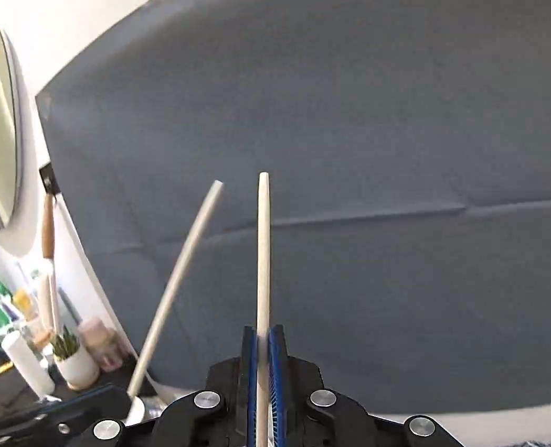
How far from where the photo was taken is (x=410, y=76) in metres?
0.244

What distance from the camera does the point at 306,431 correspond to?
6.4 centimetres

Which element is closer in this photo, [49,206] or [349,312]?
[349,312]

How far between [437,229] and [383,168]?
79 mm

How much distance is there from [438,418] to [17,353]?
763mm

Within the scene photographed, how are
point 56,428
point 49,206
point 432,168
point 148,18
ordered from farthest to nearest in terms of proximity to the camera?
1. point 49,206
2. point 148,18
3. point 432,168
4. point 56,428

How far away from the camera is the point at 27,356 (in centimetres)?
47.1

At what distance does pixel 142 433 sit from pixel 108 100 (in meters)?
0.423

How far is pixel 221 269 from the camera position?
1.306ft

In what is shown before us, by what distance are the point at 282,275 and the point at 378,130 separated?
7.53 inches

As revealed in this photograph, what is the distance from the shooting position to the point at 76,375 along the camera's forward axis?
48.9 cm

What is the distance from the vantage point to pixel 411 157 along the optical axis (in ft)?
0.887

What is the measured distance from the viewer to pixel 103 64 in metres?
0.353

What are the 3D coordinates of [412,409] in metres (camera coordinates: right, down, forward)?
(0.200, 0.257, 0.374)

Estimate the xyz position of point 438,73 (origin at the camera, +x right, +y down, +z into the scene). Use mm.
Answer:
(142, -133, 233)

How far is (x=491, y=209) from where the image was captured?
0.254m

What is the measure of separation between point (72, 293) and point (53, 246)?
0.174m

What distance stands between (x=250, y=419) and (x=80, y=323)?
74.8 cm

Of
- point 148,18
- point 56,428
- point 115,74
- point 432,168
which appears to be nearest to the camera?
point 56,428

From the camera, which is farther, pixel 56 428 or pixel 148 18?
pixel 148 18

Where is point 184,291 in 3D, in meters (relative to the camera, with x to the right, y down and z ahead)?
(-0.130, 0.095, 0.441)

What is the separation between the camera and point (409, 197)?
0.284 m
